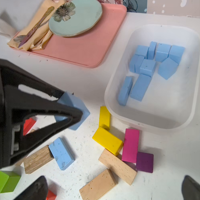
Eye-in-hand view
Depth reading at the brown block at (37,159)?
299 millimeters.
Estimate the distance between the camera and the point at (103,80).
370 millimeters.
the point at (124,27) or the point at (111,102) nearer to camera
The point at (111,102).
